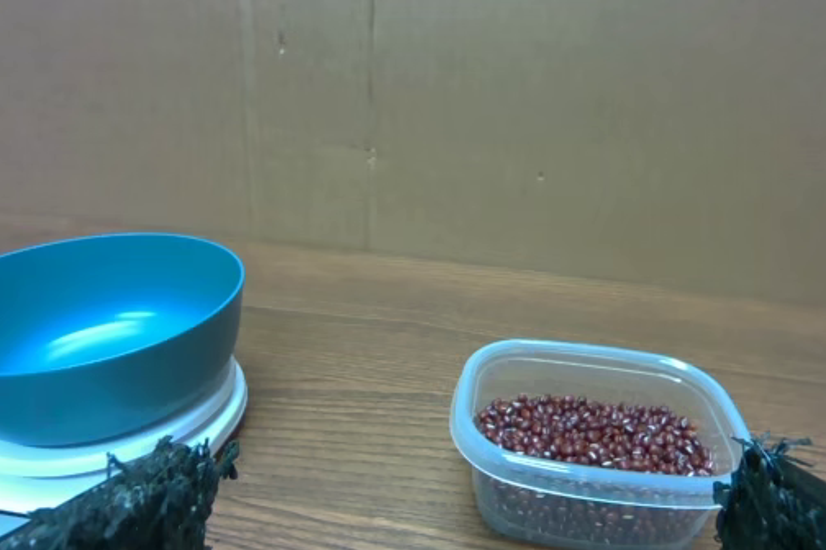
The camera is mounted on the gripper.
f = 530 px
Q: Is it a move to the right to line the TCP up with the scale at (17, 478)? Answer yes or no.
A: No.
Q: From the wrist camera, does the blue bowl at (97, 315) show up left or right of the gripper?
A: Left.
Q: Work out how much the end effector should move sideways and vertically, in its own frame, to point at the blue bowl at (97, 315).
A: Left 27.1 centimetres, down 10.8 centimetres.
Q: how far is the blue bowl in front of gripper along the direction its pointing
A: Approximately 25.6 centimetres.
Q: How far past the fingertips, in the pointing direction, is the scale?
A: Approximately 13.3 centimetres.
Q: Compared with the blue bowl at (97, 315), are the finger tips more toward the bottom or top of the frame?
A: Bottom.
